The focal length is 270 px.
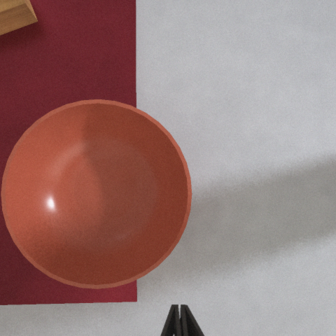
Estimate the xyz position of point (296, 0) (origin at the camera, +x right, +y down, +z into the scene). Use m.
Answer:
(0.122, -0.160, 0.269)

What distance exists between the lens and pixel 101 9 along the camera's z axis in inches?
9.77

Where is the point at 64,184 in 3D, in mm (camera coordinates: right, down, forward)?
(-93, 15, 239)

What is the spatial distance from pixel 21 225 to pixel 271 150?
228 millimetres

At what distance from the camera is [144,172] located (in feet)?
0.806

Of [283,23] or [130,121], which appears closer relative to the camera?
[130,121]

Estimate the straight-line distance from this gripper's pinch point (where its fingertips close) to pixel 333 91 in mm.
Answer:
256

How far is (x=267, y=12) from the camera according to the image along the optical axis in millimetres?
266

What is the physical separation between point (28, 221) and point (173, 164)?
0.407 ft

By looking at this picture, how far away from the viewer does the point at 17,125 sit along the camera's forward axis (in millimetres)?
240

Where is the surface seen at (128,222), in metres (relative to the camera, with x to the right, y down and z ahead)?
(-0.035, 0.049, 0.244)

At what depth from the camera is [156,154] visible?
0.233 m

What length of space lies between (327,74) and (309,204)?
12.6 centimetres

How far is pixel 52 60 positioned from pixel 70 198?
12.6 centimetres

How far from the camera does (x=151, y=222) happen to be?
0.777 ft

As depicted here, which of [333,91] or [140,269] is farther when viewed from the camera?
[333,91]

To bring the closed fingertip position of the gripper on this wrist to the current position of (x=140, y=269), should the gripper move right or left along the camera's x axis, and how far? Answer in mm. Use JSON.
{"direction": "left", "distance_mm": 26}

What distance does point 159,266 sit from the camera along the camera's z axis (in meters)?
0.254

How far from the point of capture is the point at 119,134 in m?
0.234

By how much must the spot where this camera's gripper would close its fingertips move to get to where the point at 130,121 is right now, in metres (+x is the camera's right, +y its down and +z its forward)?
(-0.036, -0.106, 0.095)

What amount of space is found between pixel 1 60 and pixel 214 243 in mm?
257

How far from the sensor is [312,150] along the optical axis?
270 mm

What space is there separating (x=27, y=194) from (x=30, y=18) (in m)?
0.154
